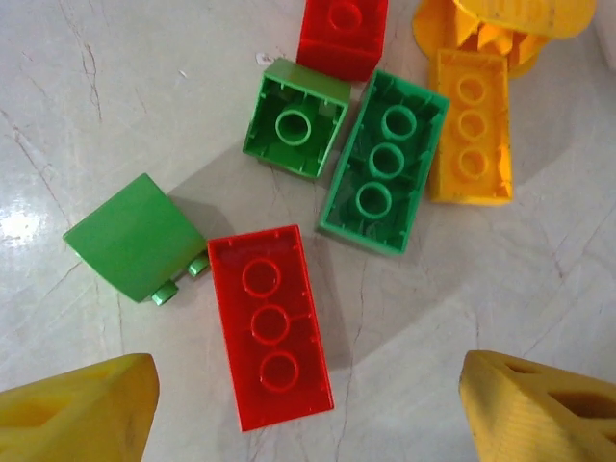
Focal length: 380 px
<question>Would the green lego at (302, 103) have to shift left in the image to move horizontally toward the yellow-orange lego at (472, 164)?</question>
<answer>no</answer>
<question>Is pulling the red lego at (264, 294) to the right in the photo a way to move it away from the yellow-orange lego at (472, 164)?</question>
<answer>no</answer>
